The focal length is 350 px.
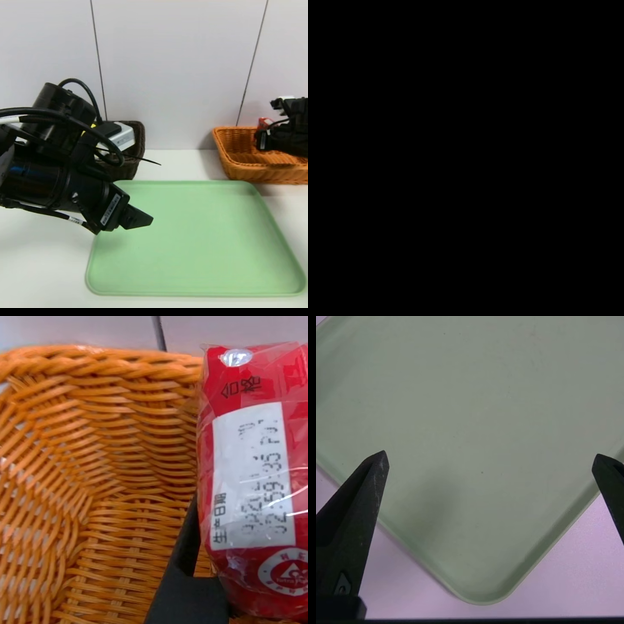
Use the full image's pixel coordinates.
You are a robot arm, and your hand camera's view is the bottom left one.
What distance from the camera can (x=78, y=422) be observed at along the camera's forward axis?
0.19m

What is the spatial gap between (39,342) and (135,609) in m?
0.14

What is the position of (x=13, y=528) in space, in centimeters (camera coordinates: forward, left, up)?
(17.8, 6.4, -2.8)

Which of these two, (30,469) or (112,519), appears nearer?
(30,469)

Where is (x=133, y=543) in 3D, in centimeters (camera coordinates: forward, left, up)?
(20.4, 1.1, -4.2)

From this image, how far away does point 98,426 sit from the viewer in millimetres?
189

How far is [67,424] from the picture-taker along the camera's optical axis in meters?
0.19

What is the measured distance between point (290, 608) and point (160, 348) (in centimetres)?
13.0

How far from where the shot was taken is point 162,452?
19.2 cm

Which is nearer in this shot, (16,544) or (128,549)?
(16,544)

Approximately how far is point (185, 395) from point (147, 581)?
10.2 cm

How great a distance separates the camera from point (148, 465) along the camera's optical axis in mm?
203

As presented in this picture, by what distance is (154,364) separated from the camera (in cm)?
15.9

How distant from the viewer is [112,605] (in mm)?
188

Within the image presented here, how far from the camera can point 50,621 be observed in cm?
19.0

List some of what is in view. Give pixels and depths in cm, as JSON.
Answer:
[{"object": "red food packet", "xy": [282, 487], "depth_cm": 5.4}]

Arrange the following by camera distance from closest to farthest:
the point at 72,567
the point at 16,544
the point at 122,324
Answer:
the point at 122,324
the point at 16,544
the point at 72,567

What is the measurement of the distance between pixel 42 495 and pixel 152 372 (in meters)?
0.09
